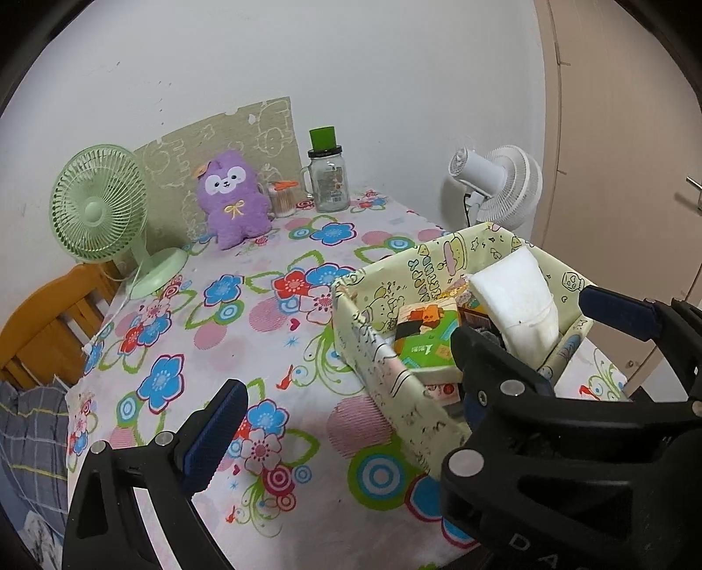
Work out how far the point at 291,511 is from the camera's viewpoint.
About 16.6 centimetres from the camera.
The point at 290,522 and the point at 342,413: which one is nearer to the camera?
The point at 290,522, I think.
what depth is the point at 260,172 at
57.5 centimetres from the camera.
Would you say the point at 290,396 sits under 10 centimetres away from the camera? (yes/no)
No
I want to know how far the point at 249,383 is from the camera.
That's 26.5 centimetres.
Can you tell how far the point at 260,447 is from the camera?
The depth is 21.0 centimetres.
